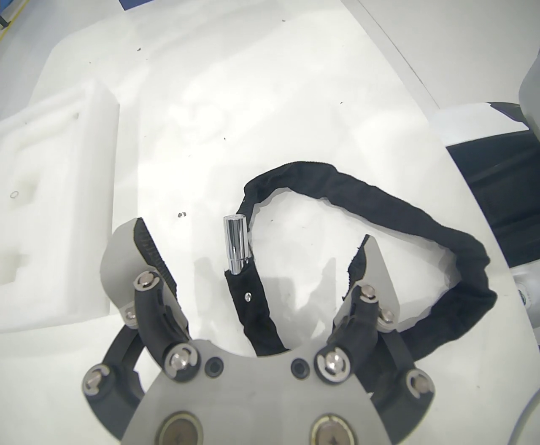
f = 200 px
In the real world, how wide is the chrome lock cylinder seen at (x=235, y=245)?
2.0 centimeters

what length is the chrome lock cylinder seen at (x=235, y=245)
4.6 centimeters

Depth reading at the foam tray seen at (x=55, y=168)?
21.9 centimeters

